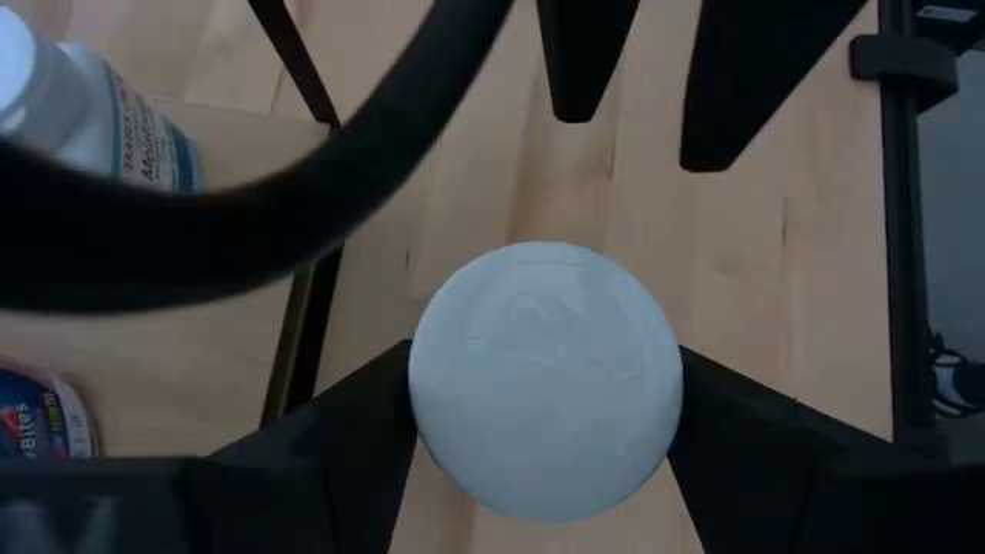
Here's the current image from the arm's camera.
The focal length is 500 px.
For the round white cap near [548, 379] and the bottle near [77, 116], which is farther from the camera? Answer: My answer is the bottle.
